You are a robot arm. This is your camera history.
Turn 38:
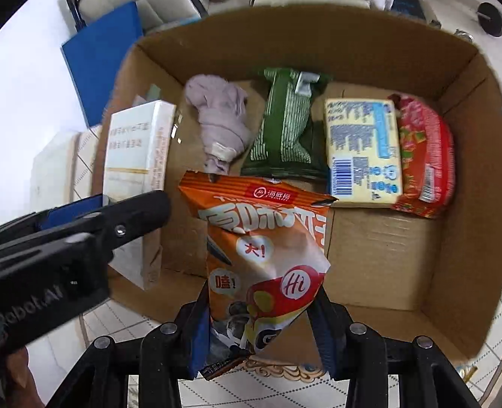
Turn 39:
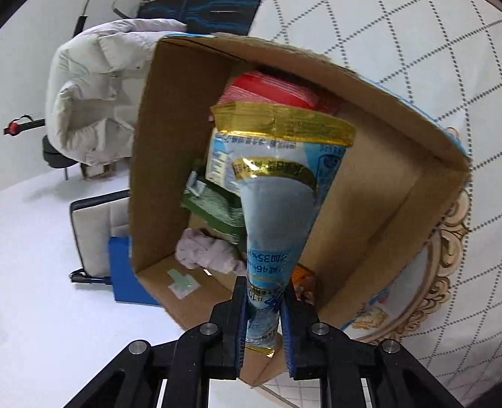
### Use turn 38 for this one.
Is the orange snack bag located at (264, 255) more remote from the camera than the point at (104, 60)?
No

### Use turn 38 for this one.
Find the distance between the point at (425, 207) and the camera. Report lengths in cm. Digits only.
16.0

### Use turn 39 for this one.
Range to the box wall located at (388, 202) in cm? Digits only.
19.2

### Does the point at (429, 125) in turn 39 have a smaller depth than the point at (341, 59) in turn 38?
Yes

